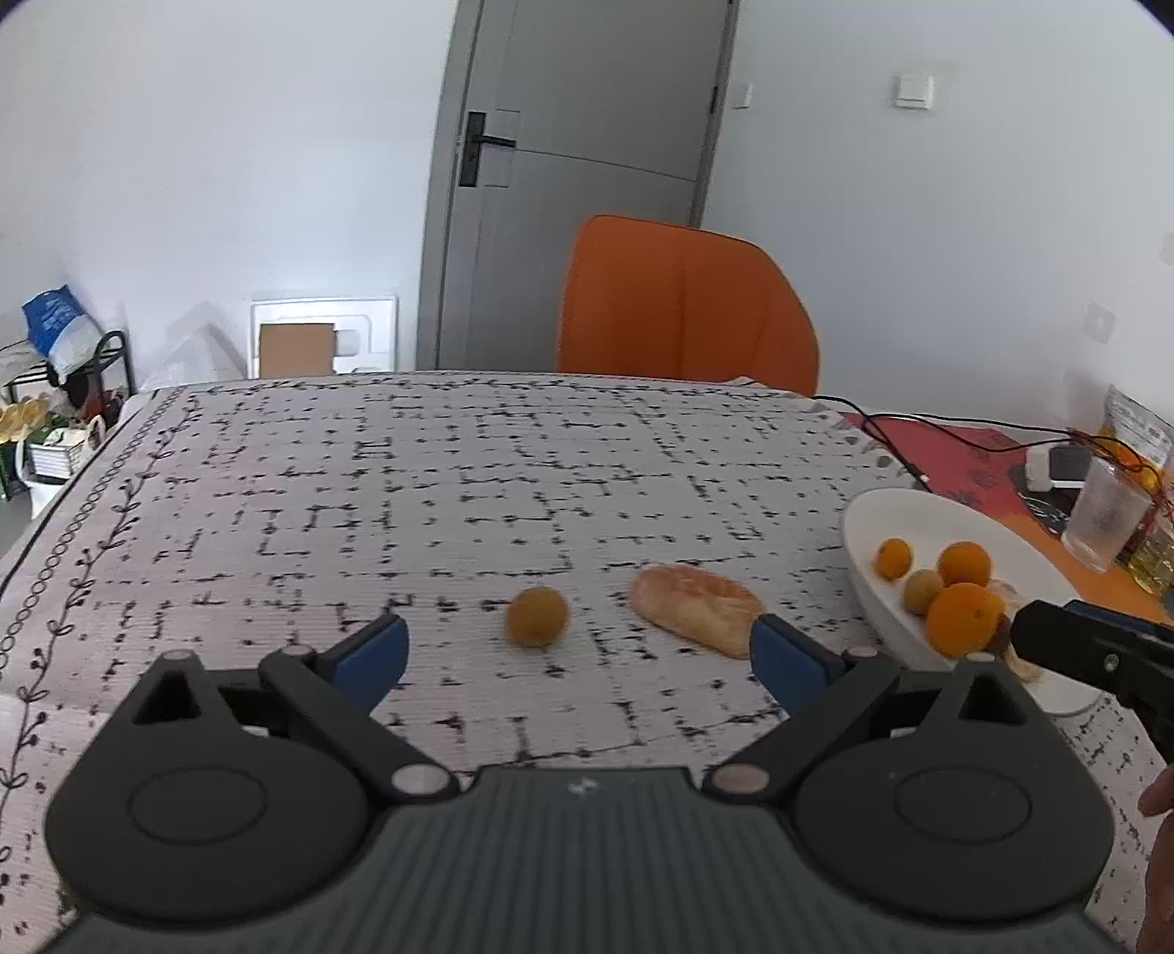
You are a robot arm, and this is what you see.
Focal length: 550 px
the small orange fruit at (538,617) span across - 1 in
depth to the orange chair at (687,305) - 32 in
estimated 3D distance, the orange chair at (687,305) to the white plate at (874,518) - 23 in
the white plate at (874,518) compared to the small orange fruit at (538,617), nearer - the small orange fruit
